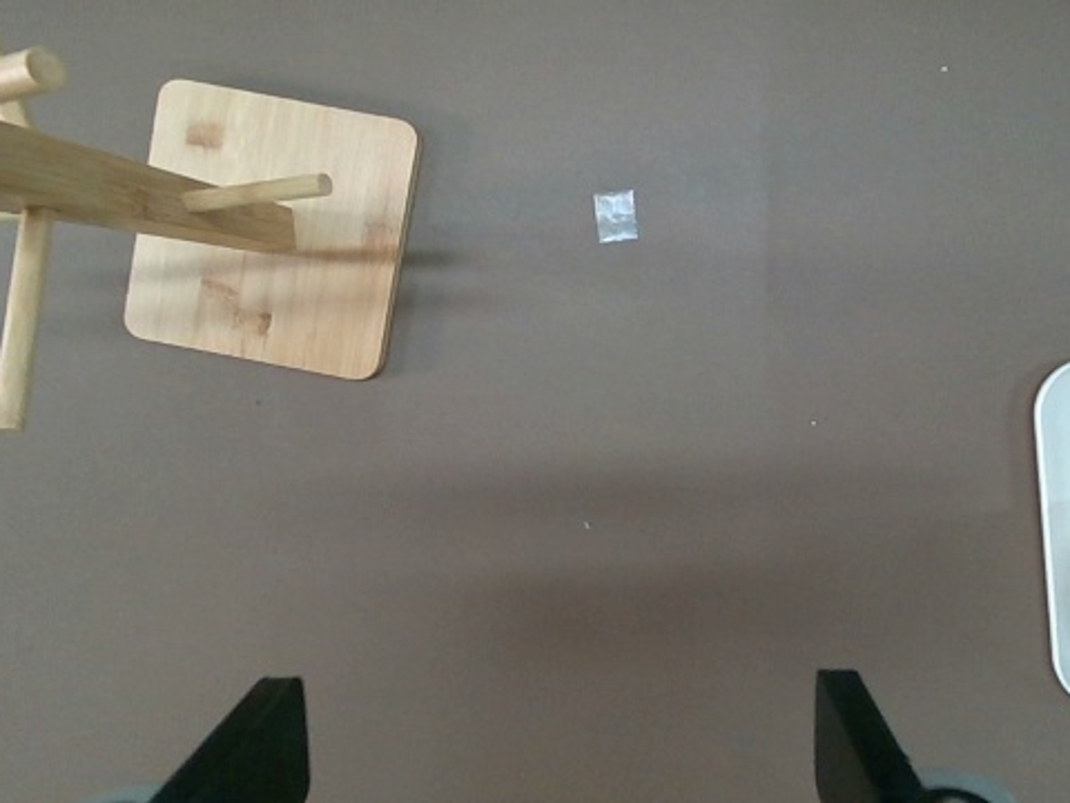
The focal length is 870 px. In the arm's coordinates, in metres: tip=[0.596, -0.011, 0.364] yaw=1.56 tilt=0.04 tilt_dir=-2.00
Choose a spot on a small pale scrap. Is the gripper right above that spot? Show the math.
Small pale scrap: pixel (616, 210)
Spot straight below the gripper: (624, 424)
Gap right in the picture ≈ -0.002 m
Gap up in the picture ≈ 0.130 m
Picture right, in the arm's axes = (cos(yaw), sin(yaw)) = (cos(1.56), sin(1.56)) = (0.011, 1.000)
Picture up, in the arm's axes = (-sin(yaw), cos(yaw)) = (-1.000, 0.011)
Move = gap right × picture right + gap up × picture up = -0.002 × (0.011, 1.000) + 0.130 × (-1.000, 0.011) = (-0.130, -0.001) m
Target = tip + move = (0.596, -0.011) + (-0.130, -0.001) = (0.466, -0.012) m
Length of the move = √((-0.130)² + (-0.001)²) = 0.130 m
Lined up (within 0.02 m)? 0.130 ≥ 0.02, so no
